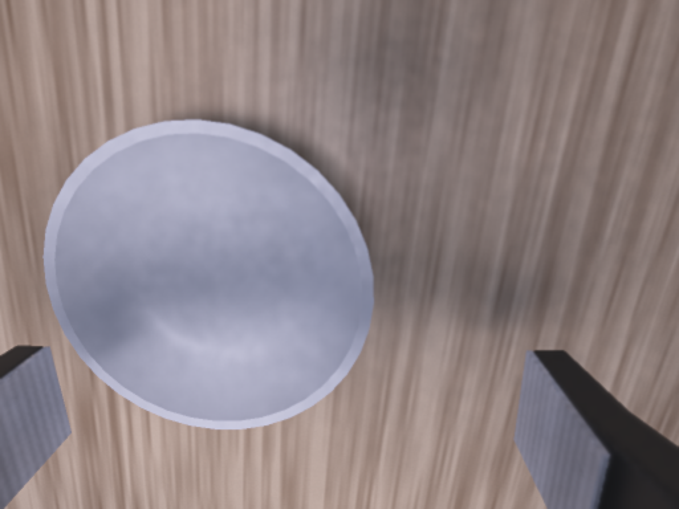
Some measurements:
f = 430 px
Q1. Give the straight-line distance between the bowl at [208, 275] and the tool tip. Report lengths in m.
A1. Roughly 0.049 m.

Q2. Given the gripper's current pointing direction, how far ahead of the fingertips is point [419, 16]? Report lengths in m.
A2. Approx. 0.040 m.

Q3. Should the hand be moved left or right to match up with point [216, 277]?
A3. My answer: left.

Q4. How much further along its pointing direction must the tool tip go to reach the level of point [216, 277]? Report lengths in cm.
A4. 3.7 cm along the approach axis.

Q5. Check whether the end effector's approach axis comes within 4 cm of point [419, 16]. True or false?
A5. False.

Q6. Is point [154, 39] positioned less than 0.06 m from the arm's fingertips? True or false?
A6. False.

